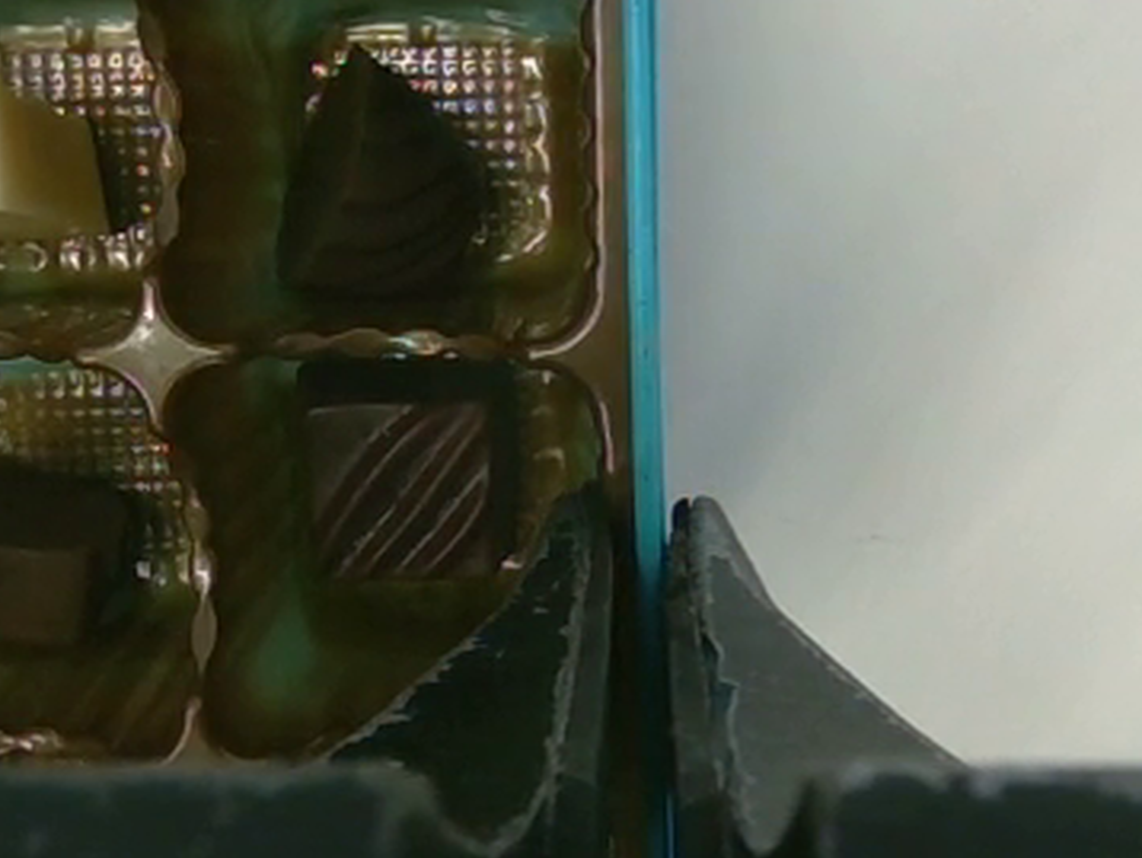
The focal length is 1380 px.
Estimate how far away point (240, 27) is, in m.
0.159
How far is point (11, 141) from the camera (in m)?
0.149
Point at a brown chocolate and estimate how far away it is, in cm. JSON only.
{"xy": [33, 527], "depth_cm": 16.3}
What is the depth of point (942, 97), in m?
0.242
